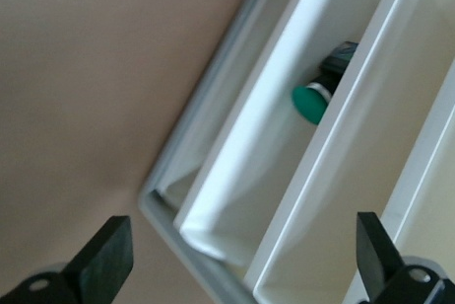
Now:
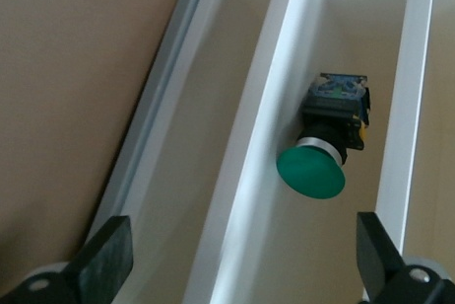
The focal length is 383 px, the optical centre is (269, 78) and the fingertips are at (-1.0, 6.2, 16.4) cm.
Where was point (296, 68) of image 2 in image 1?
[319, 36]
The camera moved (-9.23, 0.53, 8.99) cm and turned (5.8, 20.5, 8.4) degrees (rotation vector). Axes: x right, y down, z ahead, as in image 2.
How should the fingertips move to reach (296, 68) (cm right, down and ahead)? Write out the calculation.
Match in image 1: (319, 36)
Lens distortion: small
Corrected for the turn = (319, 36) rotated by (-5.8, -20.5, -8.4) degrees = (177, 78)
Disparity in x = 177 - 296 = -119 px
Pixels from centre = 177 - 269 = -92 px
Depth = (focal length · move right - pixels from centre · move ahead) / disparity = (383 · (-9.23) - (-92) · 8.99) / (-119) = (-3535.09 - (-827.08)) / (-119) = -2708.01 / (-119) = 22.8 cm
Right of the camera = (x - centre x) · depth / focal length = (296 - 269) · 22.8 / 383 = 1.6 cm
Down from the camera = (y - centre y) · depth / focal length = (68 - 78) · 22.8 / 383 = -0.6 cm
From the fingertips = (right, down, depth) - fingertips = (1.6, -0.6, 22.8) - (-1.0, 6.2, 16.4) = (2.6, -6.8, 6.4) cm
Would closing now pinch that exact spot? no
